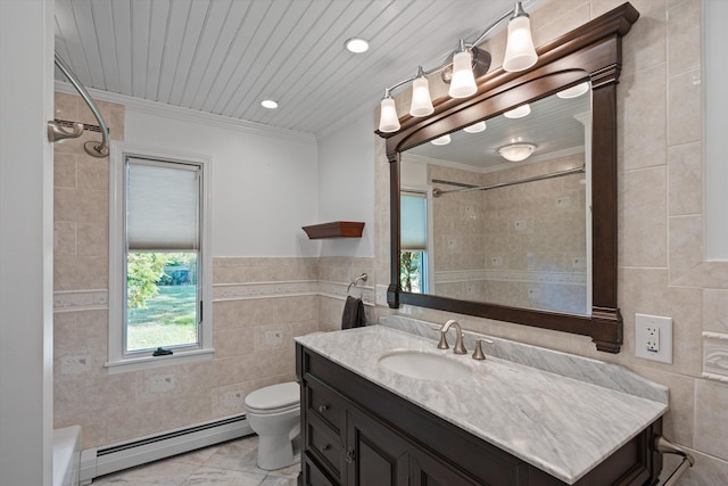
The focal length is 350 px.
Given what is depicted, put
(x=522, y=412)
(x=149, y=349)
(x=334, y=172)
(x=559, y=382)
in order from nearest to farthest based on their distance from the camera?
1. (x=522, y=412)
2. (x=559, y=382)
3. (x=149, y=349)
4. (x=334, y=172)

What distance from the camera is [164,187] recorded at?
8.36ft

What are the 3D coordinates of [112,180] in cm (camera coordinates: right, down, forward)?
(-164, -41, 231)

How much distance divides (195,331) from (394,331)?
5.06 ft

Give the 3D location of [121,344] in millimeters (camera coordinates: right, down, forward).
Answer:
(-1600, 667, 2334)

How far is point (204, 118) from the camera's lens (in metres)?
2.65

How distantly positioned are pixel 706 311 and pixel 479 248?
0.84m

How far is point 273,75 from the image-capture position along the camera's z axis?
2.09 metres

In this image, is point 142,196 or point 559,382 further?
point 142,196

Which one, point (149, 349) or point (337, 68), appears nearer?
point (337, 68)

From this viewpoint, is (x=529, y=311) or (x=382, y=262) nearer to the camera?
(x=529, y=311)

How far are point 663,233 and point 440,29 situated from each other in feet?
4.05

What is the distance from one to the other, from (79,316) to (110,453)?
0.89 meters

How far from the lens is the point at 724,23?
3.22 ft

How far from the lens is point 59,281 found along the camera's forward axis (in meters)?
2.15

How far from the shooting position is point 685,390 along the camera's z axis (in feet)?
3.43

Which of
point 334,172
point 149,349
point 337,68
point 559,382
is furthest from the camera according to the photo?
point 334,172

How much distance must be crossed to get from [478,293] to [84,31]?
87.1 inches

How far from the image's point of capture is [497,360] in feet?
4.98

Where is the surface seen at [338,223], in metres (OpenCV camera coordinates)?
(-0.18, -0.14, 2.49)

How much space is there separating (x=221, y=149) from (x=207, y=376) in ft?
5.61

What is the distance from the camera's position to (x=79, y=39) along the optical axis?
170cm

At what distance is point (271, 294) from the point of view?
9.53ft
